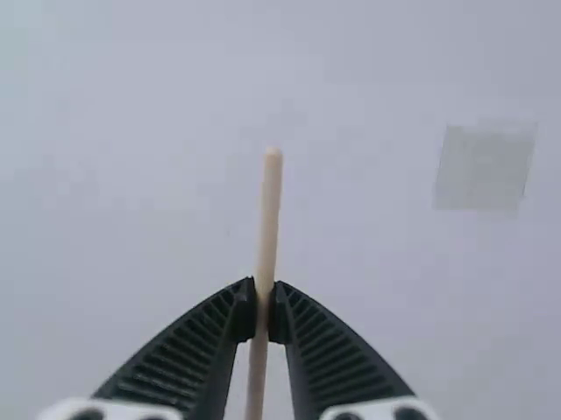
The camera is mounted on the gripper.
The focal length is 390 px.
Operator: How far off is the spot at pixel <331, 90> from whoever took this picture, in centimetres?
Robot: The depth is 26.4 cm.
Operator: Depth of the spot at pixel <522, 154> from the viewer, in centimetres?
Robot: The depth is 27.9 cm.
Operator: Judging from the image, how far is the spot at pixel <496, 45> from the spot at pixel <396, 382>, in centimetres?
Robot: I get 25.7 cm.
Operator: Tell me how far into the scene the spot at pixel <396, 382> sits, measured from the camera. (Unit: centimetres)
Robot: 8.2 cm.
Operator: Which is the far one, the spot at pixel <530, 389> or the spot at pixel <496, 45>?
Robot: The spot at pixel <530, 389> sits farther back.
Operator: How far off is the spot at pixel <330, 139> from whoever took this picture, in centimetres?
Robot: Around 27.3 cm.
